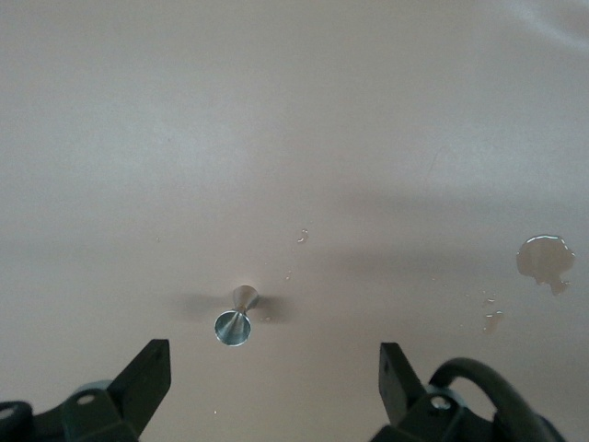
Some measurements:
Operator: Does the gap between the lens and point 306,46 exceed 30 centimetres? Answer yes or no.
Robot: yes
Operator: What is the distance between the camera and point 524,117 in centimetres? No need to be exact. Tell me briefly.
Robot: Roughly 54 centimetres.
Operator: How far off is point 363,386 from whoever took this picture in centimetres? No need to be exact. Tell me briefly.
Robot: Estimated at 60 centimetres.
Operator: Which of point 527,63 and point 102,410 is at the greater distance from the camera? Tell me briefly.
Robot: Point 527,63.
Operator: Point 533,362 — depth in centimetres? No need to be exact. Answer in a sentence.
Robot: The camera is 60 centimetres from point 533,362.
Operator: Distance of point 172,190 from the lens in centimetres? No need to be exact. Answer in a sentence.
Robot: It's roughly 55 centimetres from the lens.
Operator: Please estimate how far point 527,63 lies from point 524,117. In centimetres, please. No need to be exact. Tell me briefly.
Robot: 8 centimetres or so.
